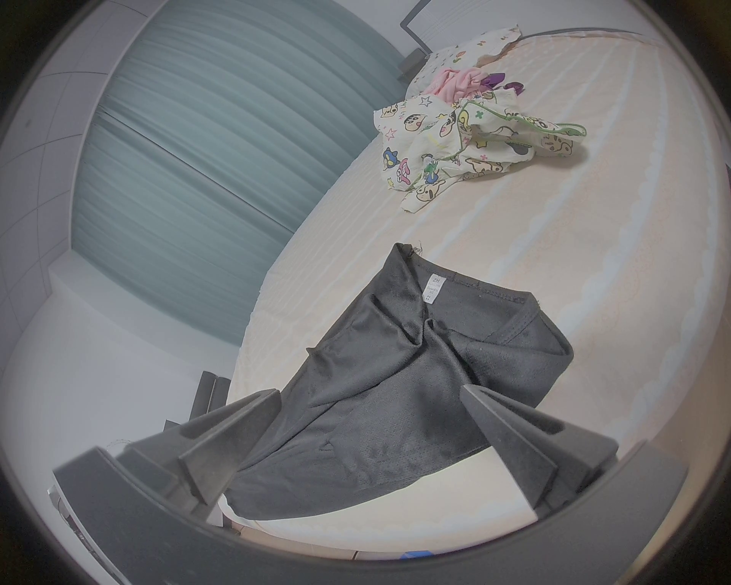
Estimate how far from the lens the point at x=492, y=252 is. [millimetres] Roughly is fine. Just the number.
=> 168
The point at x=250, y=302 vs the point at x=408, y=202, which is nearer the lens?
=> point at x=408, y=202
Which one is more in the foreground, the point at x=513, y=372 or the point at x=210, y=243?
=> point at x=513, y=372
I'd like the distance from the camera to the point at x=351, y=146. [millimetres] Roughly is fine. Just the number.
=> 1288
